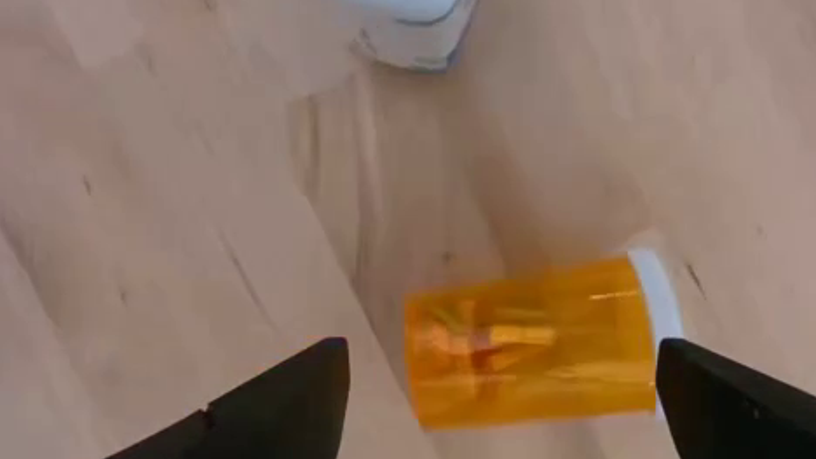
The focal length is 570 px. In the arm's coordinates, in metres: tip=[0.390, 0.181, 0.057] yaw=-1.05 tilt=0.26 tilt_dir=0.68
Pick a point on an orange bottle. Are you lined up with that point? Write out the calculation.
Orange bottle: pixel (532, 348)
Going straight down, the gripper lands at: (501, 314)
Gap right in the image ≈ 0.009 m
Gap up in the image ≈ -0.009 m
Image right, in the arm's axes = (cos(yaw), sin(yaw)) = (cos(-1.05), sin(-1.05)) = (0.498, -0.867)
Image up, in the arm's axes = (-sin(yaw), cos(yaw)) = (0.867, 0.498)
Move = gap right × image right + gap up × image up = 0.009 × (0.498, -0.867) + (-0.009) × (0.867, 0.498) = (-0.003, -0.012) m
Goal = tip + move = (0.390, 0.181) + (-0.003, -0.012) = (0.387, 0.169) m
Length of the move = √((-0.003)² + (-0.012)²) = 0.012 m
Lined up (within 0.02 m)? 0.012 < 0.02, so yes
